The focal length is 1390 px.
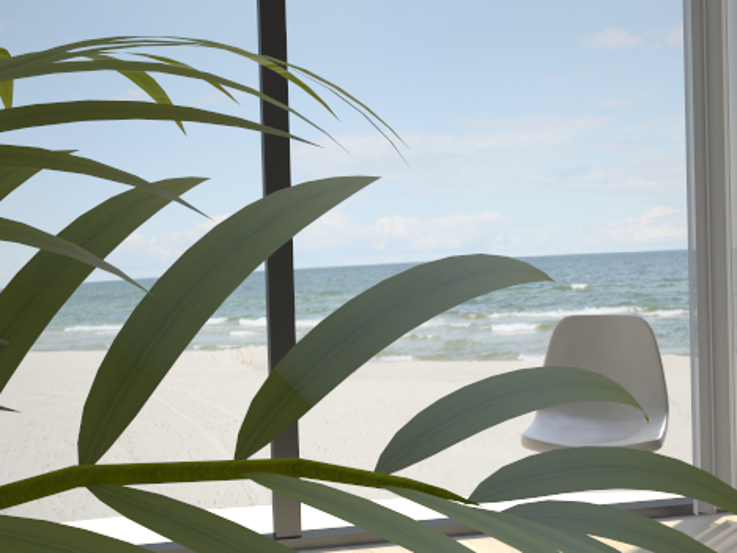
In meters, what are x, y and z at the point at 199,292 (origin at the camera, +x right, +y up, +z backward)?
(-0.05, 0.00, -0.39)

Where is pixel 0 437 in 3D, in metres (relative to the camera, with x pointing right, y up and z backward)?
(-3.63, -1.58, -13.84)

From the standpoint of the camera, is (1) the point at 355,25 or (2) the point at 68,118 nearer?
(2) the point at 68,118

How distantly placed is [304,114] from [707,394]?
10.4 m

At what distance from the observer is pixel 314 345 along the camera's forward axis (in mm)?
392

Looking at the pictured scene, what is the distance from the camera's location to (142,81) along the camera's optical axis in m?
0.65

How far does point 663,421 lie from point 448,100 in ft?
35.6

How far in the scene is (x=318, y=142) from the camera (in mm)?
14362

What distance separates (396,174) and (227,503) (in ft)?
12.5

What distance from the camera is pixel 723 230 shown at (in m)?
4.24

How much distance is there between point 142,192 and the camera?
421 mm

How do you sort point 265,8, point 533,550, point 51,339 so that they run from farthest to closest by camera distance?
point 51,339
point 265,8
point 533,550

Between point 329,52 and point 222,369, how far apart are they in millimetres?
3444

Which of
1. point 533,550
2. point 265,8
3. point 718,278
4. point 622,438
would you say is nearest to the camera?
point 533,550

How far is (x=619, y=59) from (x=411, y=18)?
220cm

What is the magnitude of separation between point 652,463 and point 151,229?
13888 mm

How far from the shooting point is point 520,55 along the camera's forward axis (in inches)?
567

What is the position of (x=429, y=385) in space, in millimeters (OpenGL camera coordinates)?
(633, -1130, -14631)

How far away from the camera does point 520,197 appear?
14.5 meters

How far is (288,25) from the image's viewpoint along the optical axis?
1425 centimetres

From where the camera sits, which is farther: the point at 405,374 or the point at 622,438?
the point at 405,374

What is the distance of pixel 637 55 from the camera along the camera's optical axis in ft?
47.1

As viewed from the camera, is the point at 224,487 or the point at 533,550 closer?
the point at 533,550
